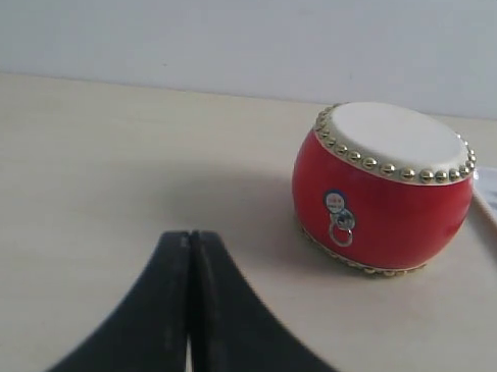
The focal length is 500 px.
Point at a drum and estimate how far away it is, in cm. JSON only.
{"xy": [383, 182], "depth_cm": 36.3}
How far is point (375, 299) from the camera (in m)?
0.387
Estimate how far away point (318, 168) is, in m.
0.399
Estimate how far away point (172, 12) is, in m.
0.634
